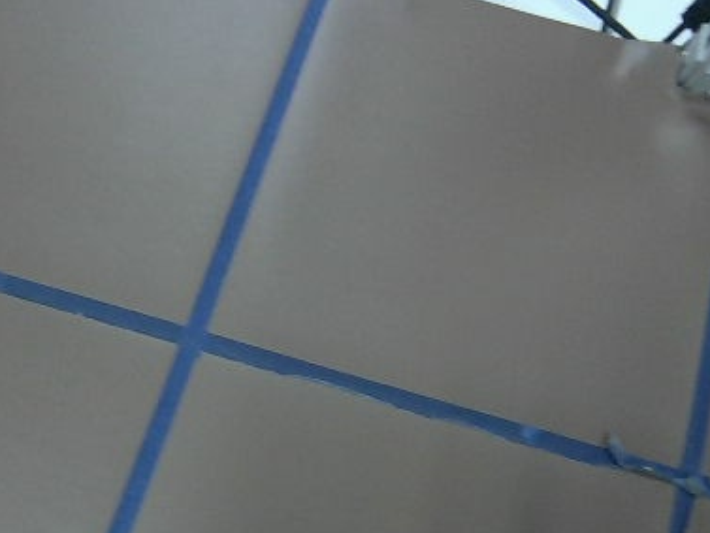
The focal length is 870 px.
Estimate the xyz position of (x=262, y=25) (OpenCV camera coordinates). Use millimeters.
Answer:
(-51, -132, 487)

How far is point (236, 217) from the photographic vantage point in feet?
1.450

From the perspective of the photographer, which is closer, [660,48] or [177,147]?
[177,147]

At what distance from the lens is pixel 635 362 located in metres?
0.438

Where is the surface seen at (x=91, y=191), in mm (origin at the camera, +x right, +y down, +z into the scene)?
(-133, -38, 438)

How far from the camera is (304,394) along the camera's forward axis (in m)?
0.411

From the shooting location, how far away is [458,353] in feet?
1.406

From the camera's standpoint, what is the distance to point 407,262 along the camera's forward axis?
0.444m

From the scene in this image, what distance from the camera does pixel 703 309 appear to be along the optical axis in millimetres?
453

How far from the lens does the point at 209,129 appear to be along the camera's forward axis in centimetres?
46.0

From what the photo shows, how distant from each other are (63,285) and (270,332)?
4.07 inches

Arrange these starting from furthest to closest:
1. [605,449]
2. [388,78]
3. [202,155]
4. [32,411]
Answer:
[388,78] → [202,155] → [605,449] → [32,411]

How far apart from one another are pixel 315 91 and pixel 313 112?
0.013m

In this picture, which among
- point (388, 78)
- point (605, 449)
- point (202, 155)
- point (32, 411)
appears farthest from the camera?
point (388, 78)

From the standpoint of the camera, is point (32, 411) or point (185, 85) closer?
point (32, 411)

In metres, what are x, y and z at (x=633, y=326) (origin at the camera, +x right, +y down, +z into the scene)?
(0.139, 0.031, 0.445)

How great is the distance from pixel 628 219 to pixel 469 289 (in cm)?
9.5

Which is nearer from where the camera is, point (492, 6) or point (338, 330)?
point (338, 330)

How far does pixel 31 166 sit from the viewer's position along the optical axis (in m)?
0.439

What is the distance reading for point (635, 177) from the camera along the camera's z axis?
47.7cm

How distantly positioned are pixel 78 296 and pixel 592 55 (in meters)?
0.308

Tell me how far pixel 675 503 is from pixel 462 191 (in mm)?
184

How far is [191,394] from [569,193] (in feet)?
0.730
